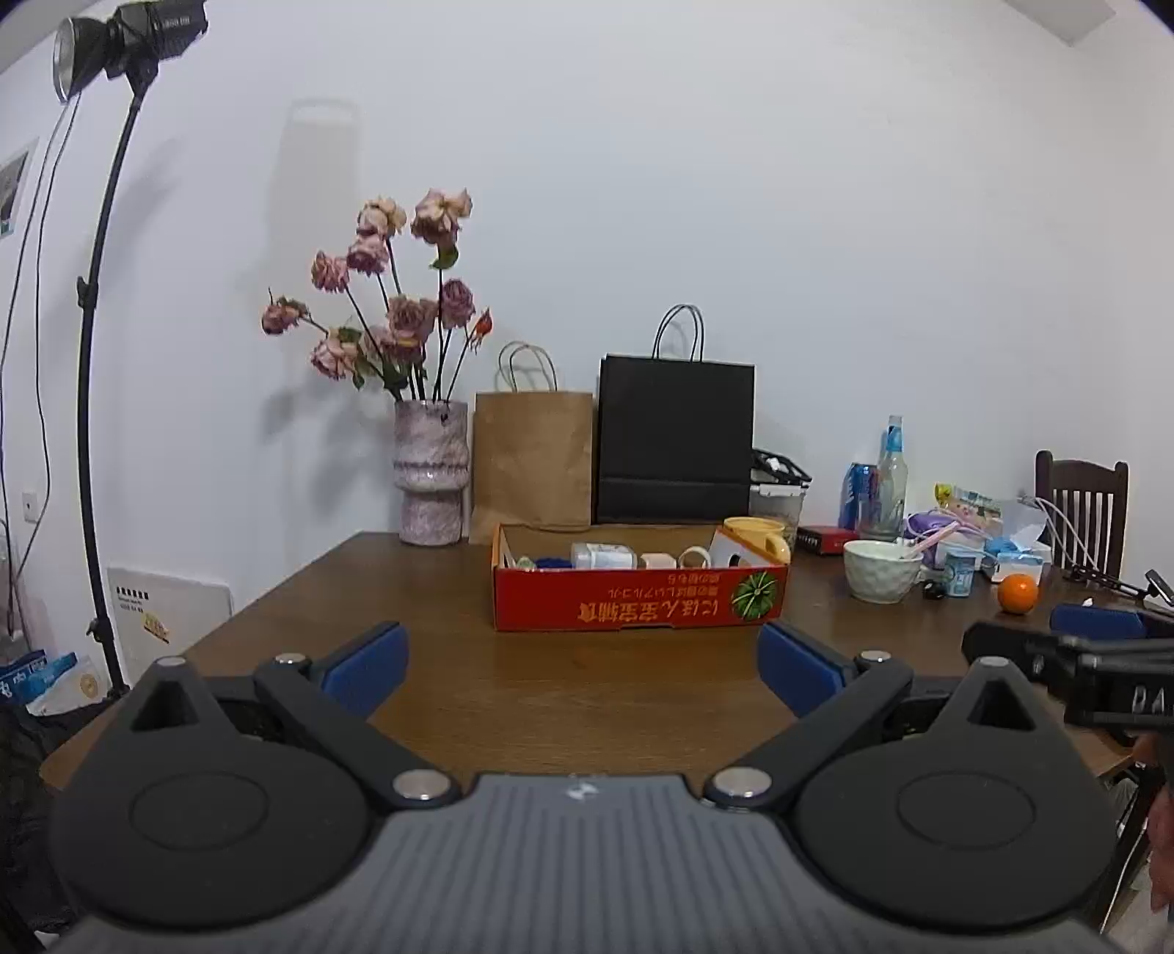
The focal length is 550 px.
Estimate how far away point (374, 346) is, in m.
0.822
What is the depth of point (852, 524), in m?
0.980
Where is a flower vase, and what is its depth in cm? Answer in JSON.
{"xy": [430, 428], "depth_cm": 85.1}
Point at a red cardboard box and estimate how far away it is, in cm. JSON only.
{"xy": [743, 584], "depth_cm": 58.4}
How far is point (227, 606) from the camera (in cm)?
99.9
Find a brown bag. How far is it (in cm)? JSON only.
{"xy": [532, 439], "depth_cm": 92.4}
